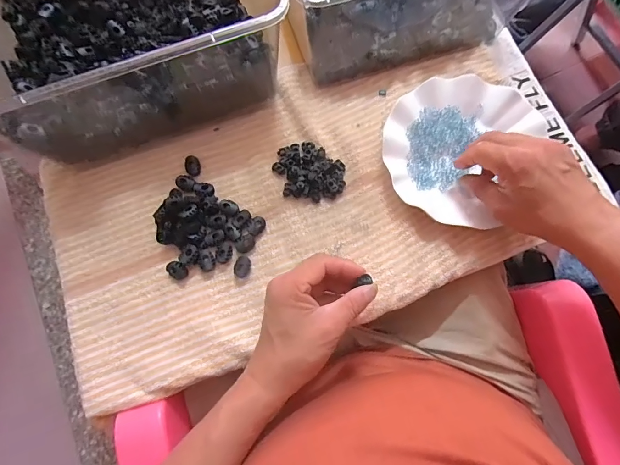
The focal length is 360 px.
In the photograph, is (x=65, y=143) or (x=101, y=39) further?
(x=101, y=39)

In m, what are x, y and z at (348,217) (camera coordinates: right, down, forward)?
(0.043, -0.018, 0.401)

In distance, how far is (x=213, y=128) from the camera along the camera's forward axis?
1.434 feet

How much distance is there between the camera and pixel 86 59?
0.42 m

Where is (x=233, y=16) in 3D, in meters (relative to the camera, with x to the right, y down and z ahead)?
(-0.092, -0.259, 0.429)

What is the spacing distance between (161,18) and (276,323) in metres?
0.41

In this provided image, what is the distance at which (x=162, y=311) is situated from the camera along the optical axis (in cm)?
38.1

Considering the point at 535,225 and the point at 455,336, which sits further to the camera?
the point at 455,336

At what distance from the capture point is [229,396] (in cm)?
31.2

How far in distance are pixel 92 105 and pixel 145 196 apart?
4.26 inches

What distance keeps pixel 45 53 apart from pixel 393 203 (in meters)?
0.43

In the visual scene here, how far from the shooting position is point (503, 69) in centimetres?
44.9

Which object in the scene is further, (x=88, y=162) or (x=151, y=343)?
(x=88, y=162)

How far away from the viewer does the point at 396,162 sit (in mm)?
394

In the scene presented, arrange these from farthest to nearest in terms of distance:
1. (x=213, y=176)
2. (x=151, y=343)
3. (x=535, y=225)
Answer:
(x=213, y=176) → (x=151, y=343) → (x=535, y=225)

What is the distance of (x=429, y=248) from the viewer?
38.9cm

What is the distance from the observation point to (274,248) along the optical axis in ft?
1.30

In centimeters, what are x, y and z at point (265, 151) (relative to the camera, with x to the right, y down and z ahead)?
(-5.3, -9.7, 42.8)

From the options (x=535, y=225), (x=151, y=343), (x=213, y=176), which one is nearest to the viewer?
(x=535, y=225)

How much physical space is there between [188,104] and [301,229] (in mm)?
198

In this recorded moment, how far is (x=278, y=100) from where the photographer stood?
441 mm

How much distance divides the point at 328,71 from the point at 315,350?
31.7cm

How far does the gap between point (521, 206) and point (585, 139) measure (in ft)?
2.68
